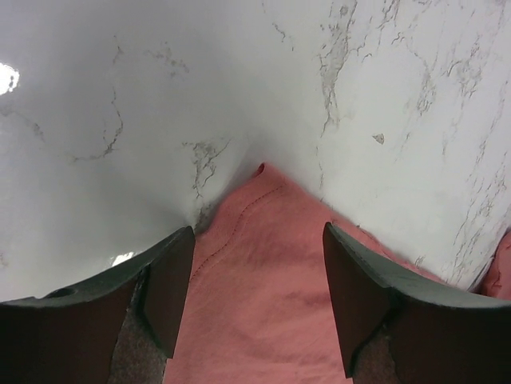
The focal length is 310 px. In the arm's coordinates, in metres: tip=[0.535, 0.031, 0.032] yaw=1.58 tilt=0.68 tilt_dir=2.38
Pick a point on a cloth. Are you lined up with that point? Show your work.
Cloth: at (258, 324)
Where the gripper would land if it went straight down: (242, 219)
Gap right in the picture ≈ 0.009 m
Gap up in the picture ≈ -0.078 m
Picture right, in the arm's axes = (cos(yaw), sin(yaw)) = (cos(1.58), sin(1.58)) = (-0.009, 1.000)
Picture up, in the arm's axes = (-sin(yaw), cos(yaw)) = (-1.000, -0.009)
Move = gap right × picture right + gap up × picture up = 0.009 × (-0.009, 1.000) + (-0.078) × (-1.000, -0.009) = (0.078, 0.010) m
Goal = tip + move = (0.535, 0.031) + (0.078, 0.010) = (0.613, 0.041) m
Length of the move = √(0.078² + 0.010²) = 0.079 m
Lined up (within 0.02 m)? 0.079 ≥ 0.02, so no
